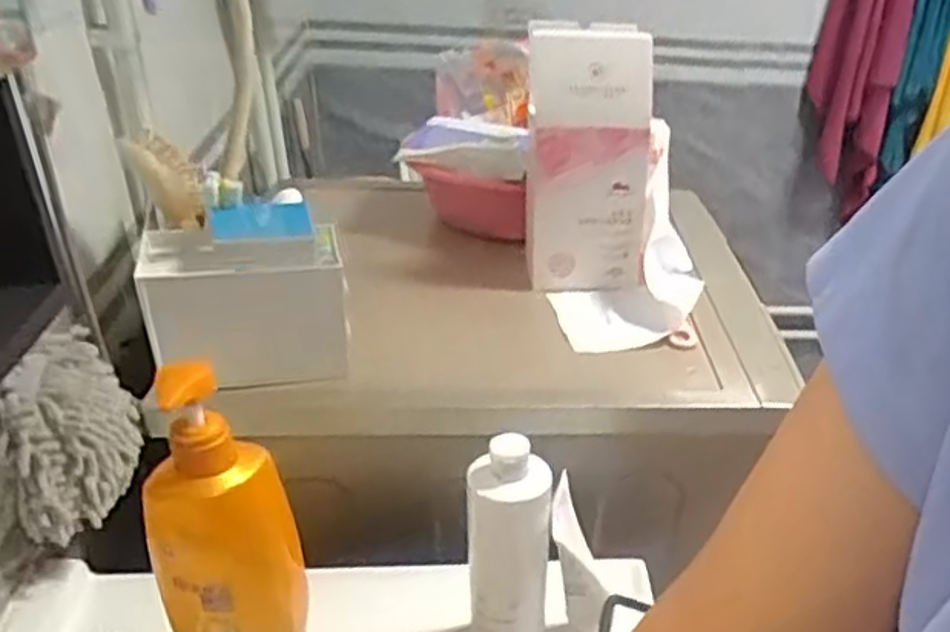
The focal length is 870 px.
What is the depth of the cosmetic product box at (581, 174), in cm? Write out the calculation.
Edge pixels: (590, 26), (588, 290)
True size ≈ 27.4 cm
Size in pixels = √((590 − 588)² + (290 − 26)²) = 264 px
Depth = focal length × true size ÷ size in pixels = 870 × 27.4 ÷ 264 = 90.3 cm
